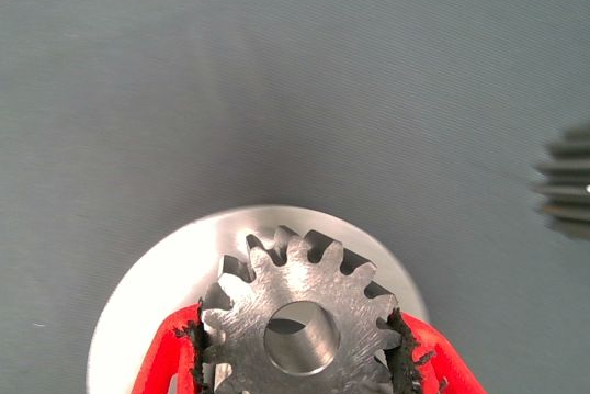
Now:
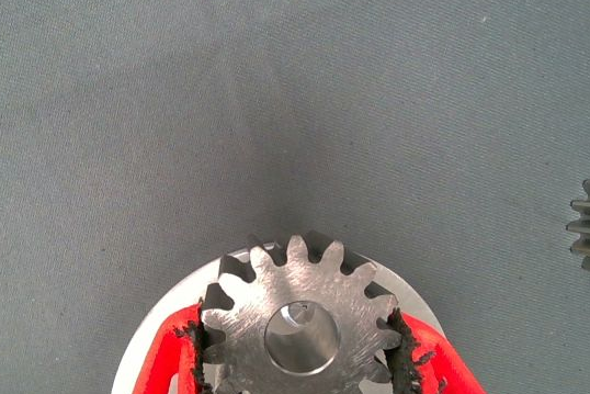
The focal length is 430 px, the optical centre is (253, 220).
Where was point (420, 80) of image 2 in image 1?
[387, 48]
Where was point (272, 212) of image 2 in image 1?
[247, 177]
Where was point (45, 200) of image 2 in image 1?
[23, 168]
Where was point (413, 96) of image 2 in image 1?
[381, 62]
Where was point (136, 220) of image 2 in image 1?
[114, 186]
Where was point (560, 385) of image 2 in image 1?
[531, 343]
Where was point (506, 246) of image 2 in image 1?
[475, 208]
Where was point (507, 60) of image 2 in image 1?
[470, 28]
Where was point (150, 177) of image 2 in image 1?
[127, 144]
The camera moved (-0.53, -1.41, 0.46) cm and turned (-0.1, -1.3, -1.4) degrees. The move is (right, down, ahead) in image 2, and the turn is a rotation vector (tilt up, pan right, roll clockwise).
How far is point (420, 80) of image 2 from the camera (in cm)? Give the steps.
Match in image 1: (387, 48)
Lens distortion: small
With the camera's turn undone = (387, 48) rotated by (0.1, 1.3, 1.4) degrees = (402, 49)
Parallax in y = 49 - 80 = -31 px
Pixels from centre = 49 - 220 = -171 px
Depth = (focal length * move down - pixels from centre * move ahead) / parallax = (430 * (-1.41) - (-171) * 0.46) / (-31) = (-606.3 - (-78.66)) / (-31) = -527.64 / (-31) = 17.0 cm
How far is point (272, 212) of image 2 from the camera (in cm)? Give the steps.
Match in image 1: (247, 177)
Lens distortion: small
With the camera's turn undone = (247, 177) rotated by (0.1, 1.3, 1.4) degrees = (258, 176)
Parallax in y = 176 - 212 = -36 px
Pixels from centre = 176 - 220 = -44 px
Depth = (focal length * move down - pixels from centre * move ahead) / parallax = (430 * (-1.41) - (-44) * 0.46) / (-36) = (-606.3 - (-20.24)) / (-36) = -586.06 / (-36) = 16.3 cm
